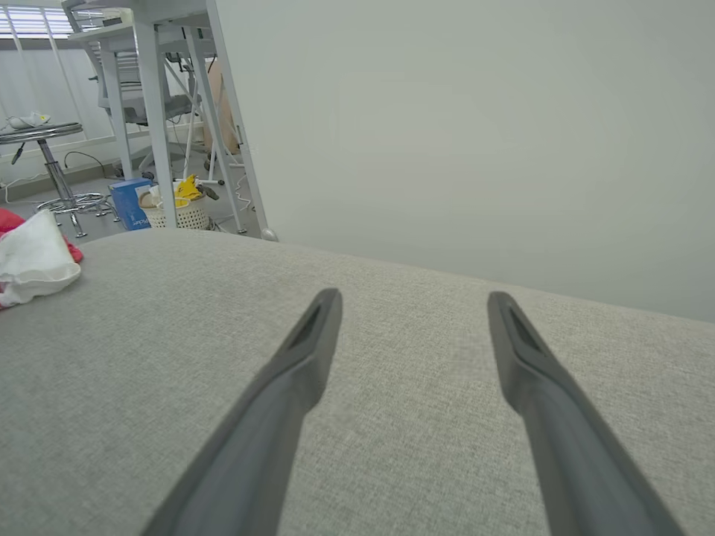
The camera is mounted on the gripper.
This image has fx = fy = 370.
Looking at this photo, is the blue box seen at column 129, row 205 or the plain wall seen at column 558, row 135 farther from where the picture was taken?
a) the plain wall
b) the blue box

b

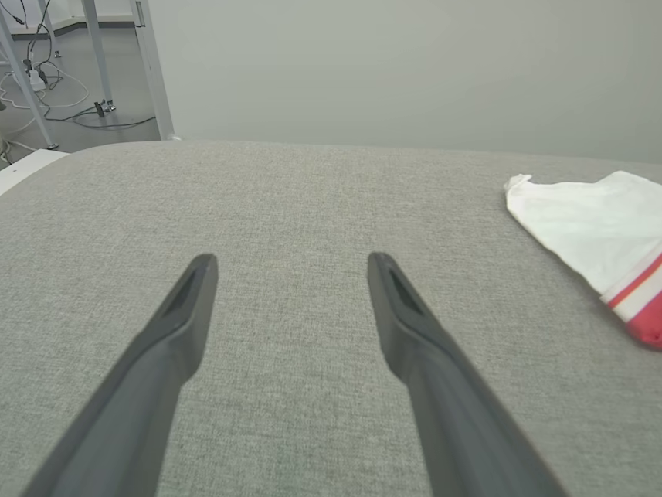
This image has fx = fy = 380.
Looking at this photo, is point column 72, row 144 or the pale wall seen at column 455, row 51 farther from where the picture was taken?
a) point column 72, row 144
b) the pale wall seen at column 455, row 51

a

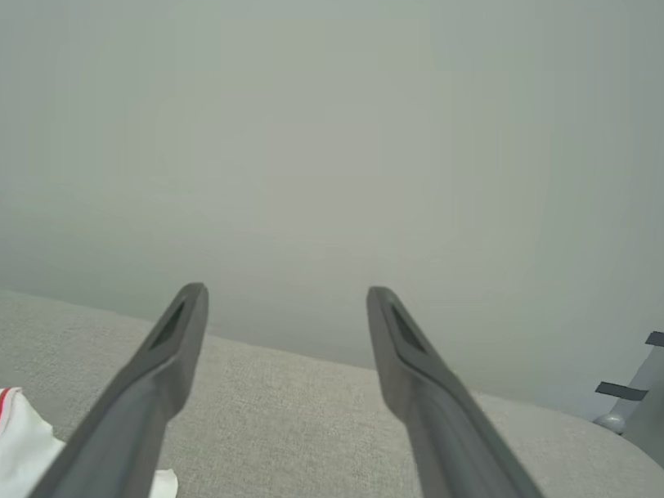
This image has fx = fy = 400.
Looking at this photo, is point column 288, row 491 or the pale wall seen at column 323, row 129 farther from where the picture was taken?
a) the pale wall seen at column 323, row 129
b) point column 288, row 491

a

